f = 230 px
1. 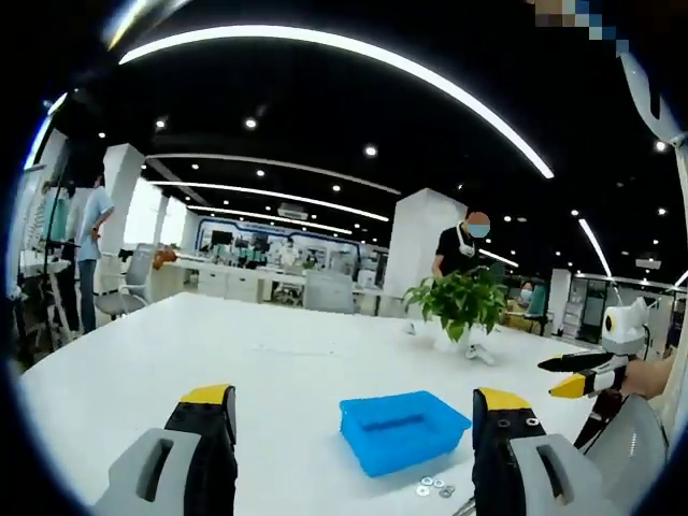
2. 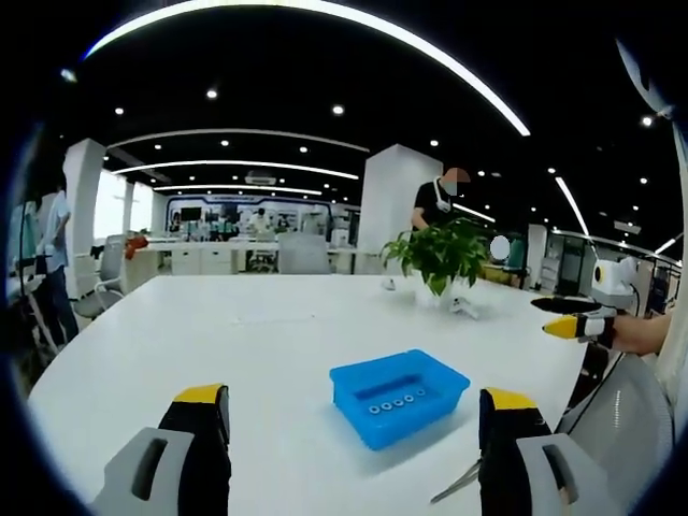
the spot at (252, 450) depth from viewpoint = 0.18 m
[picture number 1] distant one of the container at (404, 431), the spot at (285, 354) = the spot at (285, 354)
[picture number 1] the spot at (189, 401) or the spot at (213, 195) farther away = the spot at (213, 195)
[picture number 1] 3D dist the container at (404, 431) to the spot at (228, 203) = 5.45 m
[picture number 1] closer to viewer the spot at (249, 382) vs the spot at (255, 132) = the spot at (249, 382)
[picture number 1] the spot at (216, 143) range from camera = 2.50 m
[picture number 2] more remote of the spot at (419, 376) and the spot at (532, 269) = the spot at (532, 269)
